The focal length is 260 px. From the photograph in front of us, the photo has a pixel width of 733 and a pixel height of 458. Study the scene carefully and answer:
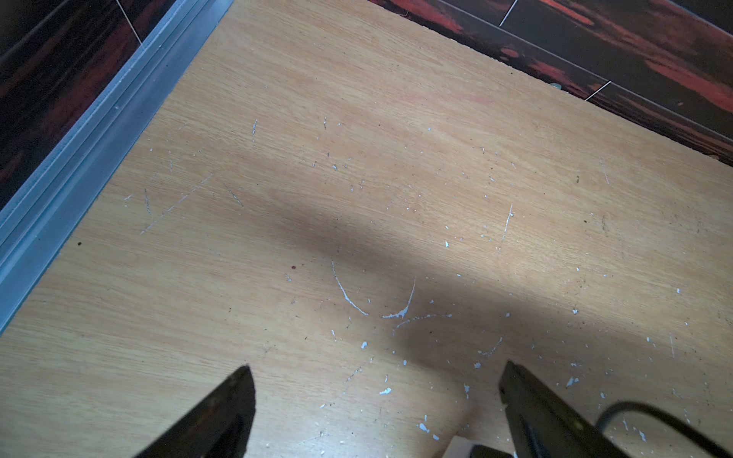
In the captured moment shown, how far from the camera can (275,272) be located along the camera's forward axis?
0.850 feet

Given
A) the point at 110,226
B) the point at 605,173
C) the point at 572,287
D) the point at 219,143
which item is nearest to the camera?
the point at 110,226

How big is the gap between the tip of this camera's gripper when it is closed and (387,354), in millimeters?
179

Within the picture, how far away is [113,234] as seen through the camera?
237 millimetres

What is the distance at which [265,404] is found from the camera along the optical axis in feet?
0.74

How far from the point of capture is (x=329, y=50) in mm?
364

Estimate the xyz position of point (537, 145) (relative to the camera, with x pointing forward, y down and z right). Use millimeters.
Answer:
(406, -128, 256)

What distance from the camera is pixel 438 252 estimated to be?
30.8cm

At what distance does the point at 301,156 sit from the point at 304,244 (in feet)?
0.33

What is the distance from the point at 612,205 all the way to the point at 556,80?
9.04 inches

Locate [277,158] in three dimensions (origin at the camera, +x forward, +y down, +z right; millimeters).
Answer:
(296, -79, -114)

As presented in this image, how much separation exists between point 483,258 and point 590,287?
16.1cm

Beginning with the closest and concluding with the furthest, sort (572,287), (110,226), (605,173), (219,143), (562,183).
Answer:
(110,226)
(219,143)
(572,287)
(562,183)
(605,173)

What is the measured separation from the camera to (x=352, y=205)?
0.30m

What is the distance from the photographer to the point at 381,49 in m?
0.39

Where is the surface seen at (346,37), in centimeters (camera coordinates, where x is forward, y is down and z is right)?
(38.0, -27.1, -4.3)

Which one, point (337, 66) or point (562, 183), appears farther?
point (562, 183)

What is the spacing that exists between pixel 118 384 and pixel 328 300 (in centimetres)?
17.7

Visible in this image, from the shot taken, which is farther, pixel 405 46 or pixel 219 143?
pixel 405 46

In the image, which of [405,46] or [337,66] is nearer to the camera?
[337,66]

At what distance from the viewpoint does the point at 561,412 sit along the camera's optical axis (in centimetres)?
7.2

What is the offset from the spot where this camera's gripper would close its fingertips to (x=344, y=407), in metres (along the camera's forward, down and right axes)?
(0.143, 0.102, -0.029)

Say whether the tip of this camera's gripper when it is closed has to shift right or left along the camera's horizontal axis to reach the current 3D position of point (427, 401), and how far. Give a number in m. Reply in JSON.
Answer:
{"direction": "right", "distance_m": 0.051}

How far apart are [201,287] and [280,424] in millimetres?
137

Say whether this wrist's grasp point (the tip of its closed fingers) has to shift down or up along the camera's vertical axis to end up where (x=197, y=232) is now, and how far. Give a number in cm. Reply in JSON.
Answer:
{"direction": "up", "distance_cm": 5.0}

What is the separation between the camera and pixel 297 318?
9.91 inches
